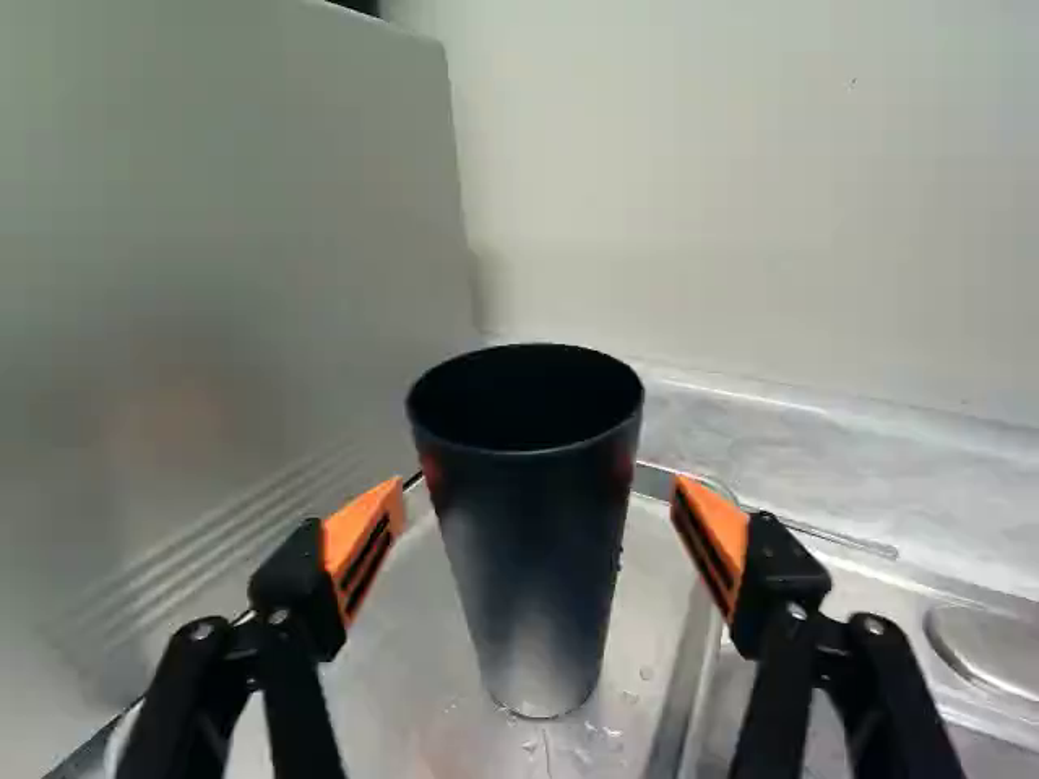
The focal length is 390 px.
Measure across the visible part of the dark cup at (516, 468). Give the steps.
True span ≈ 17.3 cm
Opposite edges: (488, 690), (533, 344)
Span in the image = √((533 − 488)² + (690 − 344)²) = 349 px
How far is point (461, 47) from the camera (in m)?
0.316
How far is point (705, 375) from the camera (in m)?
0.326
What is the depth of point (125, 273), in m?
0.147
